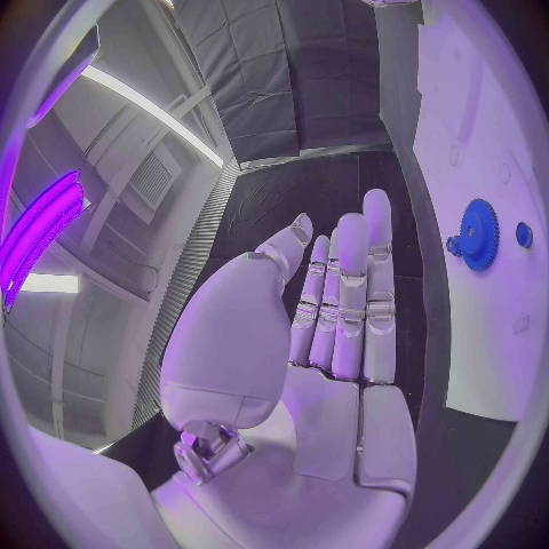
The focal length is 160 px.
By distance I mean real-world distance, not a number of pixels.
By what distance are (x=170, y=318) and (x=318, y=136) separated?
1.562 meters

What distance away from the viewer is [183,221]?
148.4 cm

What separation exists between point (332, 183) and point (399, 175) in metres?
0.466

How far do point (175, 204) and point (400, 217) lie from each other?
7.369 ft

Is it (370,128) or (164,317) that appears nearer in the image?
(370,128)

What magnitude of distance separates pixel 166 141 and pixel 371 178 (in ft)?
7.665

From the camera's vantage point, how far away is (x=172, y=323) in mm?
975

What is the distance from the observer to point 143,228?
4.619 ft

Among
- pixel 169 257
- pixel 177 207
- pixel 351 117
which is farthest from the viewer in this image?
pixel 177 207

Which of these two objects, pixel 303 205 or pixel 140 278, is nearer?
pixel 303 205

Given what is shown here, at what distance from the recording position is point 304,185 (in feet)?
3.265

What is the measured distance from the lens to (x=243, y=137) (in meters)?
1.072

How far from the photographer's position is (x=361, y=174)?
2.787ft

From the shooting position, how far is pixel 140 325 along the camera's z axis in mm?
1066

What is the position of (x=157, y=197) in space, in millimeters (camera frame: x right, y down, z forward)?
(-1435, -753, 1448)

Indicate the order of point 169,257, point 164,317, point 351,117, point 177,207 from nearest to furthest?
point 351,117
point 164,317
point 169,257
point 177,207

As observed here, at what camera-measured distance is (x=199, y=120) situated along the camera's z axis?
1.828 m

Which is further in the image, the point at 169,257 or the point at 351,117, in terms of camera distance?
the point at 169,257

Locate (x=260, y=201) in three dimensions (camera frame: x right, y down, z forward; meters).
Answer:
(-0.126, -0.443, 1.111)

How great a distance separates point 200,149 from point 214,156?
22.8cm

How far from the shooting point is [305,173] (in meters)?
1.044

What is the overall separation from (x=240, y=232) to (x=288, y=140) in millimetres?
683

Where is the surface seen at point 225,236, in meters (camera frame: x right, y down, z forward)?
(-0.384, -0.238, 1.116)
